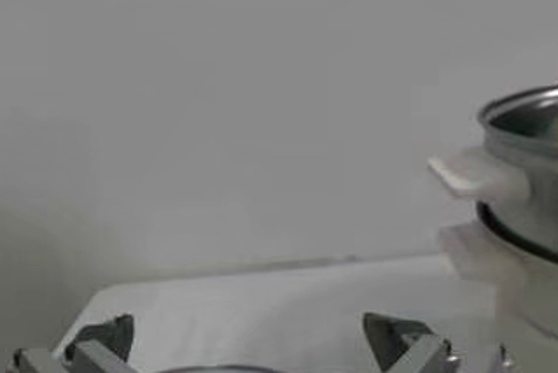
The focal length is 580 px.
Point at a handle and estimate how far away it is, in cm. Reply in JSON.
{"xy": [478, 177], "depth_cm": 36.7}
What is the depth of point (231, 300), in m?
0.689
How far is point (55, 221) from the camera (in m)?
0.786
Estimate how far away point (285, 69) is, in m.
0.689
